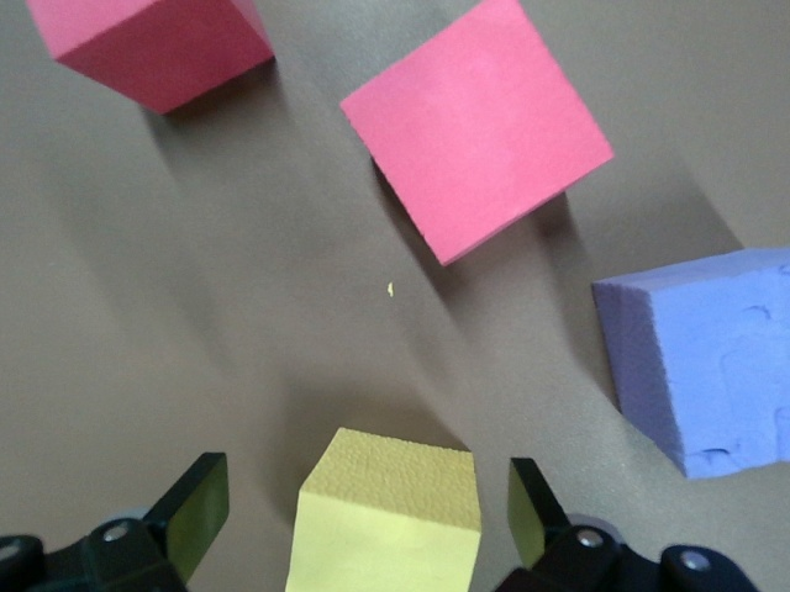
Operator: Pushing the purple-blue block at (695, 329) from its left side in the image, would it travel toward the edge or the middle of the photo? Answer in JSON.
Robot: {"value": "the edge"}
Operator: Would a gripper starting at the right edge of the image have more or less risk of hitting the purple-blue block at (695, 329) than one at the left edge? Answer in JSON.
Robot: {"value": "more"}
